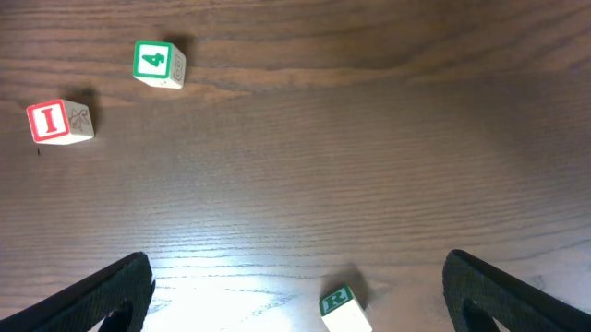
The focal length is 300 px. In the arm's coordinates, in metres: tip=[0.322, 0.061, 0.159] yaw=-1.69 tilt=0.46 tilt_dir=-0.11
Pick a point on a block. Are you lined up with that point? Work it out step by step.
Block: at (60, 123)
Where the gripper would land: (294, 210)
Offset right in the image ≈ -0.186 m
Offset up in the image ≈ 0.071 m
Image right, in the arm's axes = (cos(yaw), sin(yaw)) = (cos(-1.69), sin(-1.69)) = (-0.119, -0.993)
Image up, in the arm's axes = (-sin(yaw), cos(yaw)) = (0.993, -0.119)
Move = offset right * image right + offset up * image up = -0.186 * (-0.119, -0.993) + 0.071 * (0.993, -0.119) = (0.093, 0.176) m
New position = tip + move = (0.322, 0.061) + (0.093, 0.176) = (0.415, 0.237) m
Length of the move = sqrt(0.093^2 + 0.176^2) = 0.199 m
Lined up (within 0.02 m)? 0.199 >= 0.02, so no
